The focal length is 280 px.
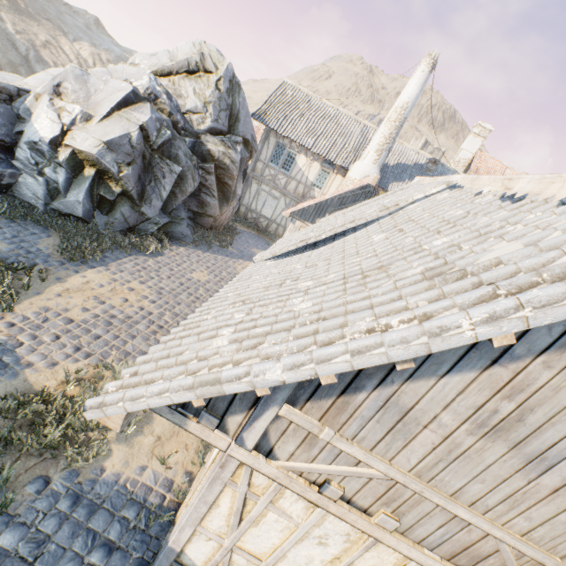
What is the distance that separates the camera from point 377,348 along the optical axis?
1.46 meters

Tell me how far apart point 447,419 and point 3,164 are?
1236 cm

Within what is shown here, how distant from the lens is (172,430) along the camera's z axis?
5.29 metres

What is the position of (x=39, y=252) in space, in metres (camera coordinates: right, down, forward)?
(-6.55, -0.82, 7.61)

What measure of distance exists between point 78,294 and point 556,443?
337 inches

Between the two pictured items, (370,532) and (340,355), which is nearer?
(340,355)

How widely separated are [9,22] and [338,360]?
197ft

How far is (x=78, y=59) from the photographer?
43188 mm

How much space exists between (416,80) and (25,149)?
652 inches

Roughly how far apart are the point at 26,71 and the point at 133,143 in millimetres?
38296

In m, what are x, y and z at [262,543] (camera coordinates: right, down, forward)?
(-0.22, 2.70, 2.94)

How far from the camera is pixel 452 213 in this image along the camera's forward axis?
3.37 metres

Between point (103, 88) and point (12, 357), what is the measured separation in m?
9.81

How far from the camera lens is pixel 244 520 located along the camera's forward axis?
2836 millimetres

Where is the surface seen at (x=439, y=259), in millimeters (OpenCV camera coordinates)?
(1216, -181, 2191)

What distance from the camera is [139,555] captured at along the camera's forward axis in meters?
3.72

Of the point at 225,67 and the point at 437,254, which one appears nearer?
the point at 437,254

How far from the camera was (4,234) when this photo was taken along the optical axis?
7.57 metres

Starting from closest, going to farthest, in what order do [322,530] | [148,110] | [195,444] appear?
[322,530] < [195,444] < [148,110]

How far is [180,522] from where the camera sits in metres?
3.14

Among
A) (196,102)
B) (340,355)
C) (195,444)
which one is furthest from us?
(196,102)

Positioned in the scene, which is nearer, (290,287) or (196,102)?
(290,287)

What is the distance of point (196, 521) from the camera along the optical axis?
2979 mm
